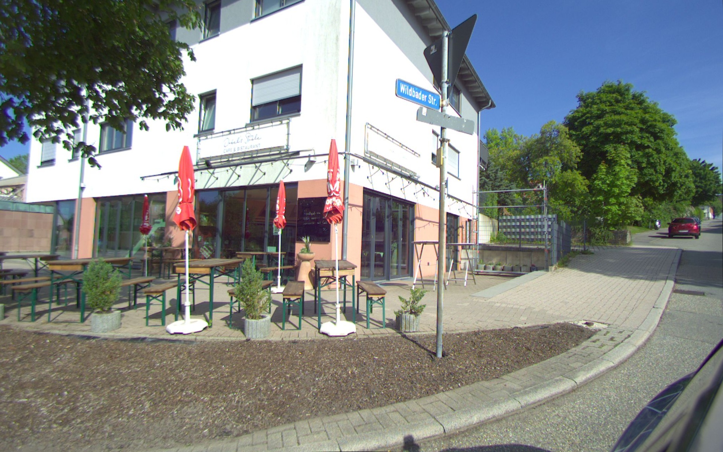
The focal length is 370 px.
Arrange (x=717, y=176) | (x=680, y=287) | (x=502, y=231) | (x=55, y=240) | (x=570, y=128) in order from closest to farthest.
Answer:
(x=680, y=287), (x=55, y=240), (x=502, y=231), (x=570, y=128), (x=717, y=176)

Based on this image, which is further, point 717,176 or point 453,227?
point 717,176

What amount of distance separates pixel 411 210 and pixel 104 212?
454 inches

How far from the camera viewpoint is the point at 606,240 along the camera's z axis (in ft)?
66.8

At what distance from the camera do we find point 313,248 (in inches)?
345

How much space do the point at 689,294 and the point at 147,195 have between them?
14948 millimetres

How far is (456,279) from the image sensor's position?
12016mm

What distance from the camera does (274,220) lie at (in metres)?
7.72

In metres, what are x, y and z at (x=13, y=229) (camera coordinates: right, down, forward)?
(-23.87, 0.50, 26.02)

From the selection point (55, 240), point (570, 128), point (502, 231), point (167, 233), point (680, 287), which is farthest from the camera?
point (570, 128)

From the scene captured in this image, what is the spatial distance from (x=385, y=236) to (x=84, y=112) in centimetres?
759

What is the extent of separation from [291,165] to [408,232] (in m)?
5.17

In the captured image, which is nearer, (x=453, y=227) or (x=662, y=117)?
(x=453, y=227)

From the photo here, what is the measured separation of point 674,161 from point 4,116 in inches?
1285

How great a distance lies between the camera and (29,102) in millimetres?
6077

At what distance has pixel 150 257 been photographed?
448 inches

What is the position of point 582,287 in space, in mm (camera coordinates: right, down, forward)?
(4789, 1339, 7932)

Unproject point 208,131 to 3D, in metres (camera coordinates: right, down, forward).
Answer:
(-4.42, -2.58, 11.10)

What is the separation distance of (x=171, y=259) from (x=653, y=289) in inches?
481

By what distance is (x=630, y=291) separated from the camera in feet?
24.4

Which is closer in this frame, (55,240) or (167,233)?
(167,233)

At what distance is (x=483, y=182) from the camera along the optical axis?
2390 centimetres

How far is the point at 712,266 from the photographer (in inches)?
444
